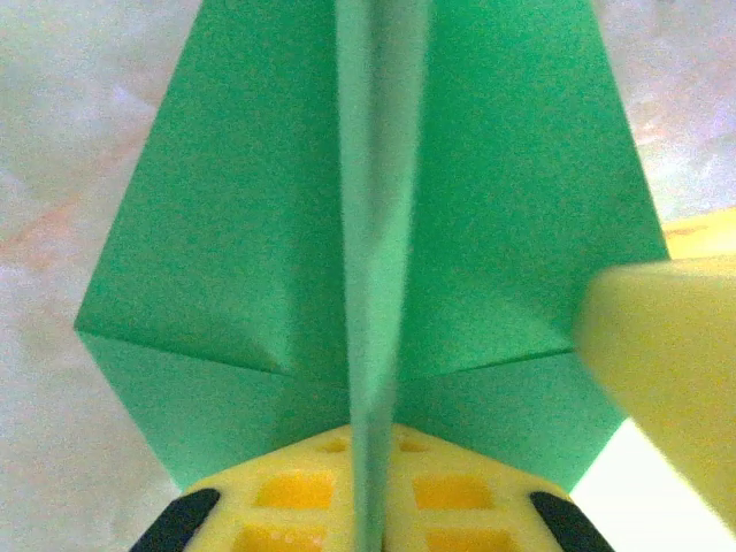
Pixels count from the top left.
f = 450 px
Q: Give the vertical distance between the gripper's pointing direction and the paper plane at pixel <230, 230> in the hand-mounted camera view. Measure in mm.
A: In the gripper's frame, the paper plane at pixel <230, 230> sits relative to its pointing line, up or down, at 42 mm up.
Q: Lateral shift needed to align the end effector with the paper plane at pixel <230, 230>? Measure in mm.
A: Seen from the wrist camera, the paper plane at pixel <230, 230> is offset from the fingertips by 24 mm to the left.
